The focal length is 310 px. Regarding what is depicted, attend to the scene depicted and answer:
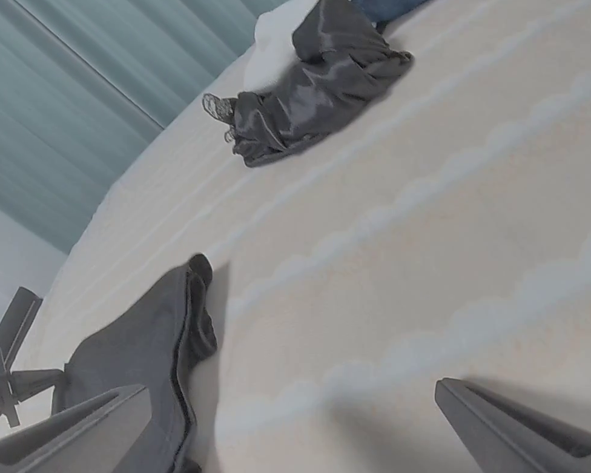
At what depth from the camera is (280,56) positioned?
0.287 metres

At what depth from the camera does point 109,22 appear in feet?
3.933

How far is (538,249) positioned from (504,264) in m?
0.014

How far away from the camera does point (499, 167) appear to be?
13.3cm

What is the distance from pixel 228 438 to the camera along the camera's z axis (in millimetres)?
146

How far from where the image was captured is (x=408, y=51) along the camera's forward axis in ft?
0.838

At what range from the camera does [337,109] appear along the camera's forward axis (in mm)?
238

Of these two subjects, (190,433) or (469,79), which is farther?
(469,79)

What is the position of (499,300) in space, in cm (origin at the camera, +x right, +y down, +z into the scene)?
(7.6, 2.4, 10.4)

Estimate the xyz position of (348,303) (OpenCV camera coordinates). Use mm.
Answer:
(26, 33, 150)

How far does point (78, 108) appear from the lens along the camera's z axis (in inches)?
58.73

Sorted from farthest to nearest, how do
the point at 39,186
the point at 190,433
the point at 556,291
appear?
the point at 39,186 → the point at 190,433 → the point at 556,291

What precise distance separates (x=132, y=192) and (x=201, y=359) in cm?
77.1

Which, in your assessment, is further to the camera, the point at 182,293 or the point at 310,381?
the point at 182,293

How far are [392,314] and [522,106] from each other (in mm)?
131

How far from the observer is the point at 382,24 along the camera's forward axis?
1.044 ft

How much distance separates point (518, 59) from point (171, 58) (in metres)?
1.630

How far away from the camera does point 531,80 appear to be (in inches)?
5.65

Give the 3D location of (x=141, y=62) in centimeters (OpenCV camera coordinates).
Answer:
(-77.8, -88.6, 136.9)

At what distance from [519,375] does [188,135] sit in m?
0.799

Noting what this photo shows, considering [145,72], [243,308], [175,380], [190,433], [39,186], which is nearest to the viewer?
[190,433]

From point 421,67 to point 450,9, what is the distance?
0.105 meters
